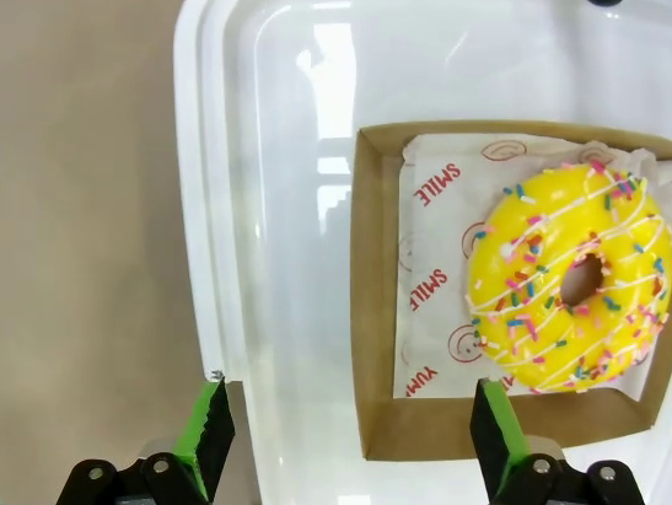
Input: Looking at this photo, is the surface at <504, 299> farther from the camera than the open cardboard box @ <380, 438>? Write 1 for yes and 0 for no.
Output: 0
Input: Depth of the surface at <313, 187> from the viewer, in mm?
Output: about 174mm
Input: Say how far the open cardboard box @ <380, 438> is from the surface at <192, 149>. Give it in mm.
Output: about 138mm
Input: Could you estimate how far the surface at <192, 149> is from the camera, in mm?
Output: about 156mm
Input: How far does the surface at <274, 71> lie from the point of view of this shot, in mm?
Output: about 163mm
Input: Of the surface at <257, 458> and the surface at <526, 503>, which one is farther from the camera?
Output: the surface at <257, 458>
